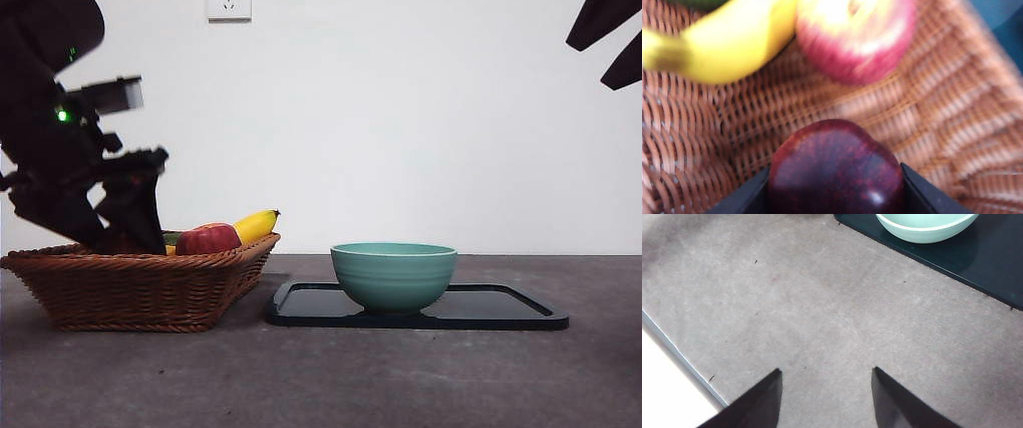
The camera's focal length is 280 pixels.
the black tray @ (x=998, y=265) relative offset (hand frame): 6.8 inches right, 0.3 inches up, 7.0 inches forward
